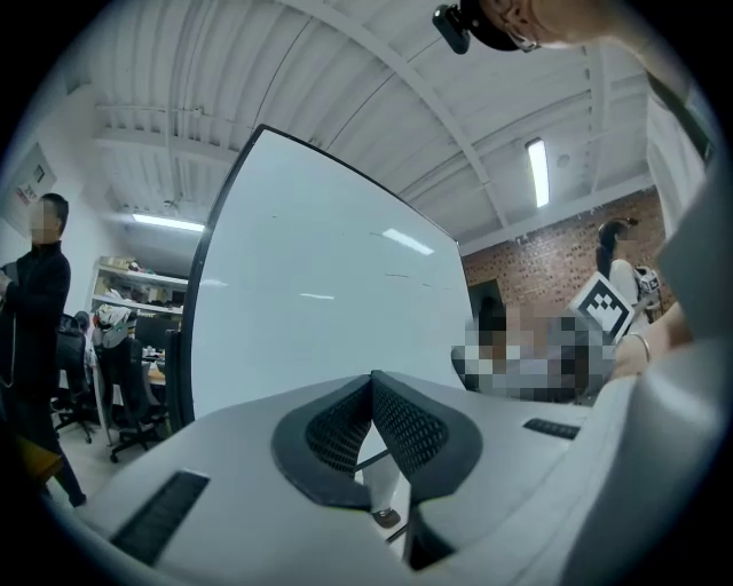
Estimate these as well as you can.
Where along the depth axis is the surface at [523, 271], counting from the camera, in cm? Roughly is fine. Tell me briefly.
Relative to the camera, the surface at [523, 271] sits at a depth of 207 cm.
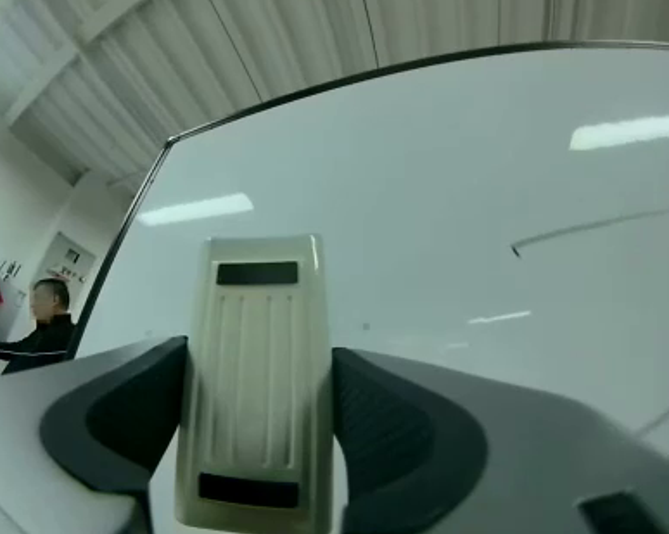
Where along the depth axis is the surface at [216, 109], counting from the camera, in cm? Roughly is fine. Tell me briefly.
Relative to the camera, the surface at [216, 109] sits at a depth of 132 cm.
